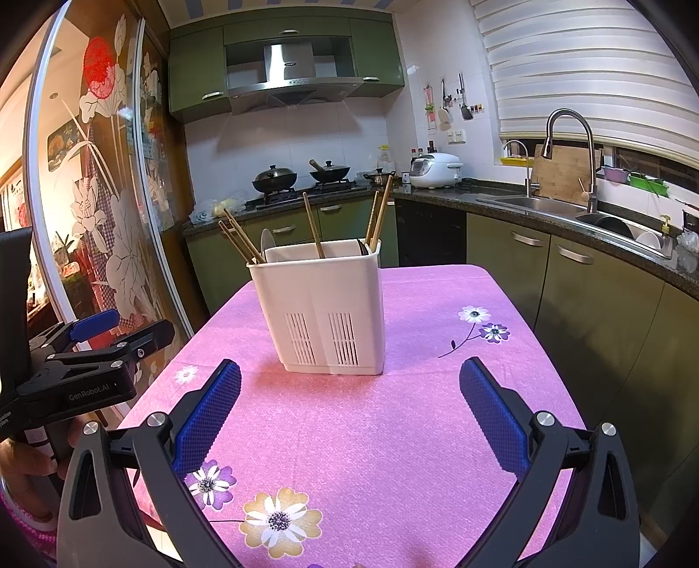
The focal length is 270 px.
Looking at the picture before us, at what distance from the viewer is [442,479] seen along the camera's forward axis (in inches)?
7.20

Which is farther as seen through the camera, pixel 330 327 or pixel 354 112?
pixel 354 112

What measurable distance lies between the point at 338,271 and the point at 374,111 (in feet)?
7.865

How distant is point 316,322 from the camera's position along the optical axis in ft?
0.988

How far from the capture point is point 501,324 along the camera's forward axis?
1.212 feet

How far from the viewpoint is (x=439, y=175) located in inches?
54.04

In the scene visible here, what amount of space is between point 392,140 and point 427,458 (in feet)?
7.956

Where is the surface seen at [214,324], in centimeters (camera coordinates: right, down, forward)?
(-26.7, 7.2, 49.1)

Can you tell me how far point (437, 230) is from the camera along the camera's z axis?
3.978ft

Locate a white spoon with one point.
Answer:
(267, 245)

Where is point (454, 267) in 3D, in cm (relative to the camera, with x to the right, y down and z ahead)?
(24.9, -5.0, 59.1)

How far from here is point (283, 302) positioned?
29.4cm

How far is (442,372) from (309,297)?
0.186 m

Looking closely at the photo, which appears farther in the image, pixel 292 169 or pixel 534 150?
pixel 292 169

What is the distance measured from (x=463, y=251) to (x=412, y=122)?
1342 mm

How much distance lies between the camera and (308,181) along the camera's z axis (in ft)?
6.854

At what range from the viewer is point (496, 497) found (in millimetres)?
151

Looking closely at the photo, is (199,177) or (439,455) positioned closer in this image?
(439,455)
